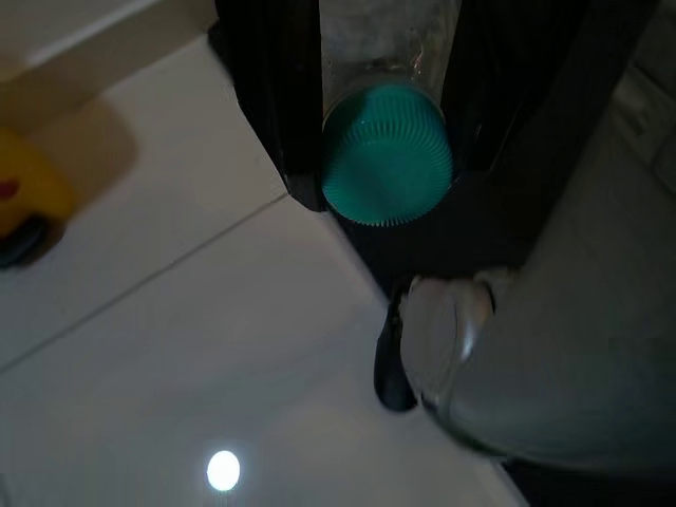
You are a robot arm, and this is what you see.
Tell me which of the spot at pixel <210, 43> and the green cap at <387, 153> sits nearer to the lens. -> The green cap at <387, 153>
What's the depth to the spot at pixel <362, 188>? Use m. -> 0.090 m
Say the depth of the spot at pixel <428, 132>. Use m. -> 0.082 m
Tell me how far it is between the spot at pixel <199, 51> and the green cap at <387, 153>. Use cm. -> 71.8 cm
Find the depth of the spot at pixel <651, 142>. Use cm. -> 8.6 cm
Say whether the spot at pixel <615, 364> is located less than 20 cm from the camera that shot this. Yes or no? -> Yes
